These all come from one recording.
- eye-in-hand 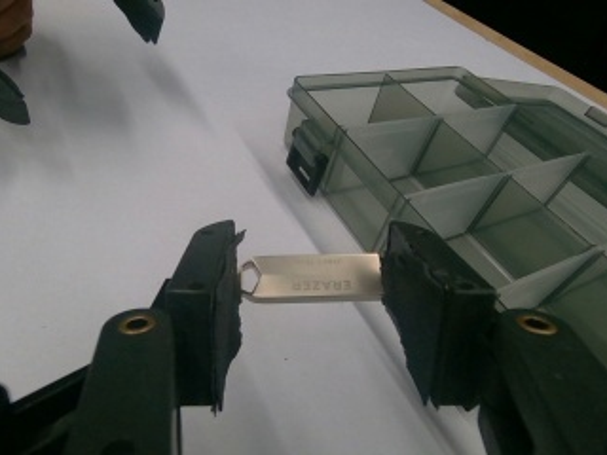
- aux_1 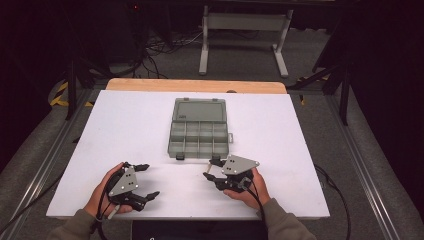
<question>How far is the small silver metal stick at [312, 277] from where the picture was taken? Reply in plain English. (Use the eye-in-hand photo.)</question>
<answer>Looks like 9.4 centimeters.</answer>
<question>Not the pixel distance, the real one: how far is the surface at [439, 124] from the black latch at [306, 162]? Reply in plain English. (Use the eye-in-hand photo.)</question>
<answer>Roughly 7.4 centimeters.</answer>
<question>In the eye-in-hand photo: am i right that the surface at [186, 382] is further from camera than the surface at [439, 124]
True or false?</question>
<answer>False.</answer>
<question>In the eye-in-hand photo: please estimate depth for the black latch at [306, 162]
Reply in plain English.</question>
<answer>Looks like 21.4 centimeters.</answer>
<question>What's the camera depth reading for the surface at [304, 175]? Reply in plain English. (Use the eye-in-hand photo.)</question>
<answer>Looks like 21.9 centimeters.</answer>
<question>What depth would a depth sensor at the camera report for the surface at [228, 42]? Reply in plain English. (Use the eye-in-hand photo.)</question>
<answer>I'd estimate 33.7 centimeters.</answer>
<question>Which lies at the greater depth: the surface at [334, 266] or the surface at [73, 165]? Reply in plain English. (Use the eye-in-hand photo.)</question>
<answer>The surface at [73, 165], by depth.</answer>
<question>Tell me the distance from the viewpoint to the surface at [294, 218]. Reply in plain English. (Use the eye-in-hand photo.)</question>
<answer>About 20.7 centimeters.</answer>
